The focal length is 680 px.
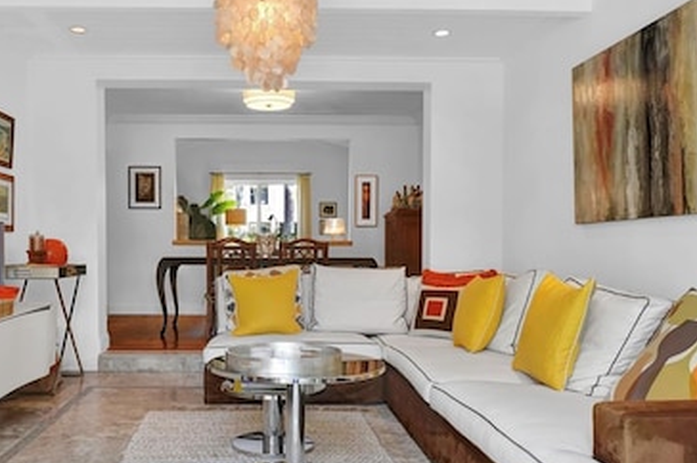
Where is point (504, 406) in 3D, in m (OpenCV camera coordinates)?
(0.55, 0.62, 2.46)

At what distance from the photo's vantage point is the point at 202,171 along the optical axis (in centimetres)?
950

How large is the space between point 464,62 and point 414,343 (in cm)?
244

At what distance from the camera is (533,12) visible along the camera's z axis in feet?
13.0

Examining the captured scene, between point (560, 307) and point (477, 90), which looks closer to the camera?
point (560, 307)

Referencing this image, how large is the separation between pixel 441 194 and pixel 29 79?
326cm

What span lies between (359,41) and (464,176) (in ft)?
4.47

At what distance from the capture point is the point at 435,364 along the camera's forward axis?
11.1 ft

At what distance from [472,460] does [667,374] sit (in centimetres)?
74

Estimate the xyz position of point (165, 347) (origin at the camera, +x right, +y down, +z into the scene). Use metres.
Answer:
(-1.51, 0.95, 5.51)

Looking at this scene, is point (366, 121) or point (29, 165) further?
point (366, 121)

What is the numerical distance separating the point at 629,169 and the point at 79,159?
150 inches

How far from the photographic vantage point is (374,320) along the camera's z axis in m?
4.45

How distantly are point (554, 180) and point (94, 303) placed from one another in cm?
341

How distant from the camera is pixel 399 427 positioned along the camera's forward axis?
12.2 ft

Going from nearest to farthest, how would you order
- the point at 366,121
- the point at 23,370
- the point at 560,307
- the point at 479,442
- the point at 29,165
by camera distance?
the point at 479,442, the point at 560,307, the point at 23,370, the point at 29,165, the point at 366,121

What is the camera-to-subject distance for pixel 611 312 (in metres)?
2.87

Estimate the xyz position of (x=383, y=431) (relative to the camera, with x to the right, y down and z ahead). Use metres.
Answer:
(0.18, 1.06, 3.63)

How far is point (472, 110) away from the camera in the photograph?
17.8 ft

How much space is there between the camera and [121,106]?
7.16 m

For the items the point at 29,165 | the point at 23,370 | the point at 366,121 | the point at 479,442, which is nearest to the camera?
the point at 479,442

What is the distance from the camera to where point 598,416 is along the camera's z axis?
1.90 meters

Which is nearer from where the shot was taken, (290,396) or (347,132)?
(290,396)
